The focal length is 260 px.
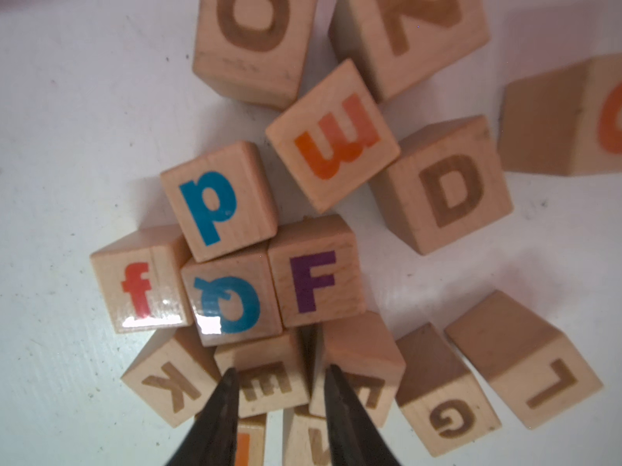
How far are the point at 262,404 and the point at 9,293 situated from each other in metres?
0.133

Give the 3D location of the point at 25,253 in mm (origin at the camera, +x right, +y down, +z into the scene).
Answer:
(-133, 9, 109)

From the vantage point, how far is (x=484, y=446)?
15.3 cm

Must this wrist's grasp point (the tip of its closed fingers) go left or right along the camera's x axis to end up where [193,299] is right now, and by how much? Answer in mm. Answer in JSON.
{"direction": "left", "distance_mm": 33}

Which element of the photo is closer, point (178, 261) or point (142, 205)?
point (178, 261)

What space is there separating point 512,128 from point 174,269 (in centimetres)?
12.9

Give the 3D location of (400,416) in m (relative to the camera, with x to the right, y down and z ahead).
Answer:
(0.047, 0.091, 0.145)

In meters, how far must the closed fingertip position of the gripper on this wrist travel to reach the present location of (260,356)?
0.013

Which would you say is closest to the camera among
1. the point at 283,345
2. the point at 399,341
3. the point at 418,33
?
the point at 418,33

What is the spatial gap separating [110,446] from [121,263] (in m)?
0.132

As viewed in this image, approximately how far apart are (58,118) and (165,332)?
0.301 feet

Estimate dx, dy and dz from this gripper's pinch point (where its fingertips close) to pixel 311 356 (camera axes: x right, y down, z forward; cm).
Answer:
(0.8, -0.1, 1.8)

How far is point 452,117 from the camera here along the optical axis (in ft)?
0.347

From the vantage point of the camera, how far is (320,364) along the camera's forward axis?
99 mm

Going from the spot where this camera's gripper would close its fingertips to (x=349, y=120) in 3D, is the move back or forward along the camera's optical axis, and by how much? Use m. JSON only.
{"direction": "back", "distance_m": 0.019}

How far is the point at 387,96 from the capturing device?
0.075 metres

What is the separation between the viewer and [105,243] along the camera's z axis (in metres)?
0.110

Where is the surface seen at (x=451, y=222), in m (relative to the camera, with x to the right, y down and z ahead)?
(0.043, -0.003, 0.086)

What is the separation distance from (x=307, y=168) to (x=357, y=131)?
0.017 meters

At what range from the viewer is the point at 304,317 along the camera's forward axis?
0.093m

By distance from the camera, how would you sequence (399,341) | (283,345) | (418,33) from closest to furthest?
(418,33) < (283,345) < (399,341)

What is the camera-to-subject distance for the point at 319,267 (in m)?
0.088

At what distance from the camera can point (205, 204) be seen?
3.20 inches

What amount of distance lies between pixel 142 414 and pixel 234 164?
0.146 m

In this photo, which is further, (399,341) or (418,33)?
(399,341)

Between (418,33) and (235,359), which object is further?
(235,359)

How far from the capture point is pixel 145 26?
9.1 cm
